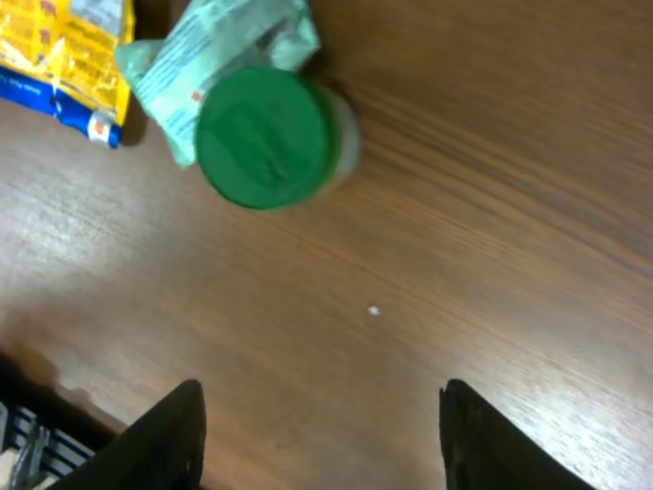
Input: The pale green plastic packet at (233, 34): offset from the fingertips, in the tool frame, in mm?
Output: left: 46 mm, up: 75 mm, forward: 192 mm
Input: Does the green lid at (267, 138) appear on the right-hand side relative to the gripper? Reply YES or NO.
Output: NO
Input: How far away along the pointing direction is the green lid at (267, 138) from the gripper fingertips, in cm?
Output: 13.2 cm
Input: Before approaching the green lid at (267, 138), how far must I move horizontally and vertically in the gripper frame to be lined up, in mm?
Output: left: 23 mm, up: 31 mm
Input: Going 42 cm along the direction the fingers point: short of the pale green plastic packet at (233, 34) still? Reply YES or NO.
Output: NO
